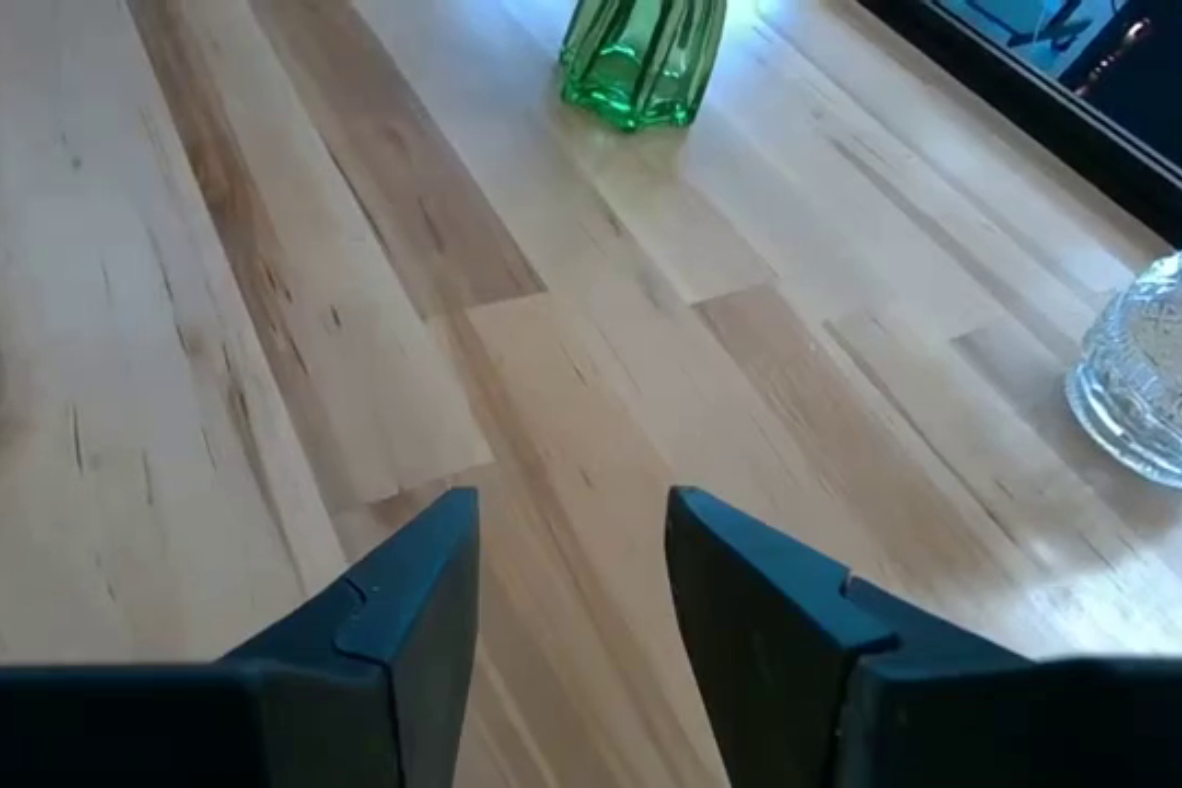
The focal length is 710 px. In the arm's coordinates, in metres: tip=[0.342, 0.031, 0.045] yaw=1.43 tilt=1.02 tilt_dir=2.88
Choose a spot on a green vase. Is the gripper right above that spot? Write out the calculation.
Green vase: pixel (642, 42)
Going straight down, the gripper lands at: (515, 642)
Error right in the image ≈ 0.043 m
Error up in the image ≈ 0.223 m
Image right, in the arm's axes = (cos(yaw), sin(yaw)) = (cos(1.43), sin(1.43)) = (0.140, 0.990)
Image up, in the arm's axes = (-sin(yaw), cos(yaw)) = (-0.990, 0.140)
Move = error right * image right + error up * image up = 0.043 * (0.140, 0.990) + 0.223 * (-0.990, 0.140) = (-0.215, 0.074) m
New position = tip + move = (0.342, 0.031) + (-0.215, 0.074) = (0.127, 0.105) m
Length of the move = sqrt((-0.215)^2 + 0.074^2) = 0.227 m
Lined up (within 0.02 m)? 0.227 >= 0.02, so no
